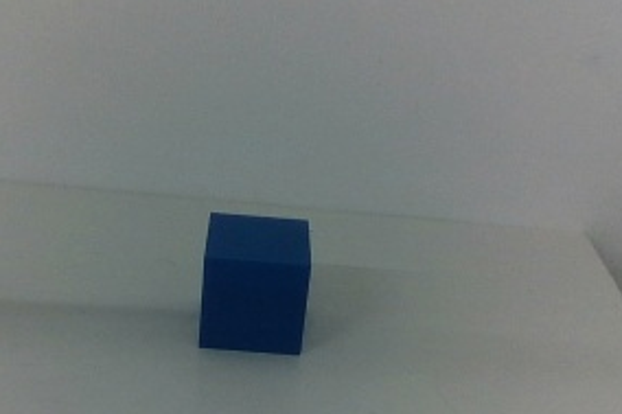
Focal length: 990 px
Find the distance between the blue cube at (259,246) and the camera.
I'd say 0.48 meters.
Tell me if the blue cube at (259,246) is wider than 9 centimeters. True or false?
false
